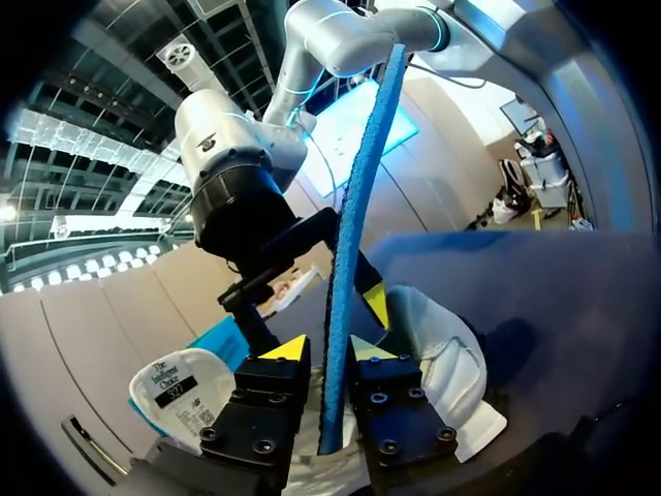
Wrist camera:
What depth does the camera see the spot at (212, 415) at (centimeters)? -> 10.4
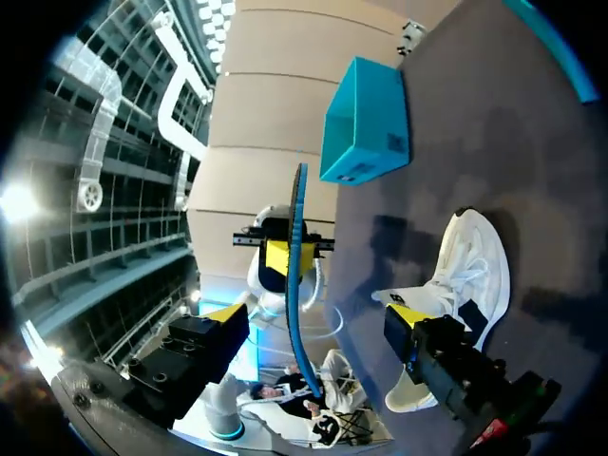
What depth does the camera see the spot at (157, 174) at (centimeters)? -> 428.4
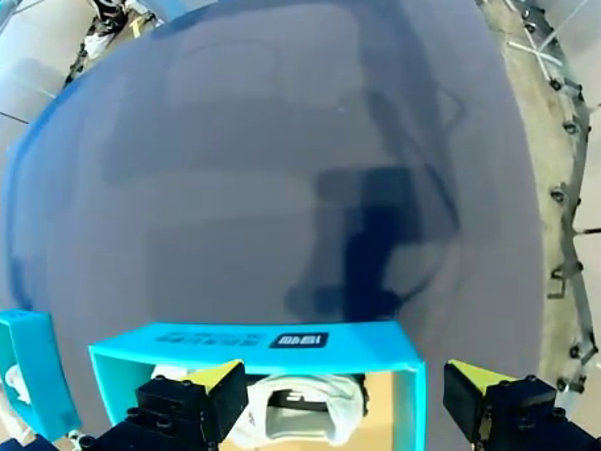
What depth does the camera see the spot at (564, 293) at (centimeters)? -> 85.9
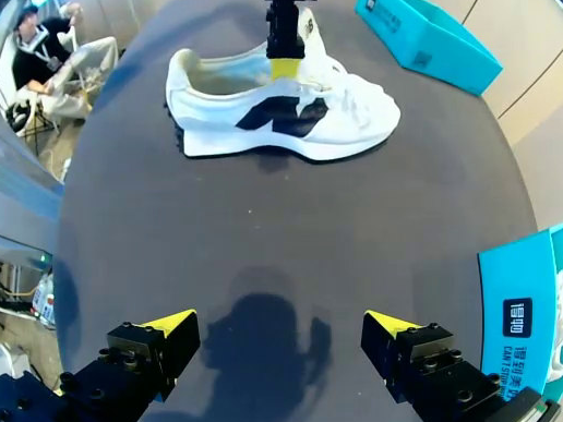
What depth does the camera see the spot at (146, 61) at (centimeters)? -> 34.7
